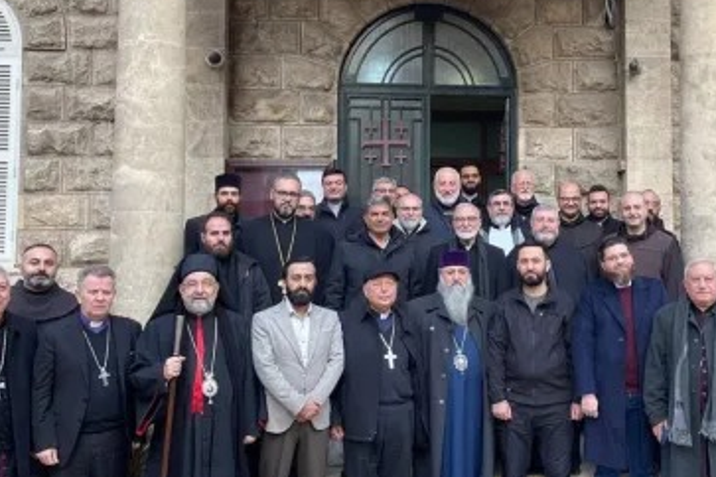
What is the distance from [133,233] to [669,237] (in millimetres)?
3766

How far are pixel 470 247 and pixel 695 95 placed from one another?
6.75 feet

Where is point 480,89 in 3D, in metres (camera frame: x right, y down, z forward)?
(1.19, -1.45, 10.27)

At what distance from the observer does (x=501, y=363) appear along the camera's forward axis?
6.55 m

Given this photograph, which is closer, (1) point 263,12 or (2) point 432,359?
(2) point 432,359

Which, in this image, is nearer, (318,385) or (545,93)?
(318,385)

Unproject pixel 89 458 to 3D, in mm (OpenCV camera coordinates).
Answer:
(-1454, 1198, 6071)

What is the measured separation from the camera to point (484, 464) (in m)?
6.48

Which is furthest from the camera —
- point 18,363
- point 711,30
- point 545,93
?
point 545,93

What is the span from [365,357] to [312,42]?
4.63 m

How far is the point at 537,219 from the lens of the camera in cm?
733

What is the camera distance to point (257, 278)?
7.15m

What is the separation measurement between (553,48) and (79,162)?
4.56 metres

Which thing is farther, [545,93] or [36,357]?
[545,93]

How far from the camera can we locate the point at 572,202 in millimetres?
8108

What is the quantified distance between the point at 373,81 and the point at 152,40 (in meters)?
3.25

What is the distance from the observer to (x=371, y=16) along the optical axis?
404 inches

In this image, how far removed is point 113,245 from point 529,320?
2.92 metres

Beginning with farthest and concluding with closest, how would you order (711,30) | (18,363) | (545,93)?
(545,93)
(711,30)
(18,363)

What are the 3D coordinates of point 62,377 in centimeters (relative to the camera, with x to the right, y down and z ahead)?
(-160, 75, 606)

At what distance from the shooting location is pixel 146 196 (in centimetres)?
744

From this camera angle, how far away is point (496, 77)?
33.8ft

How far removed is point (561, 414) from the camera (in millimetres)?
6488
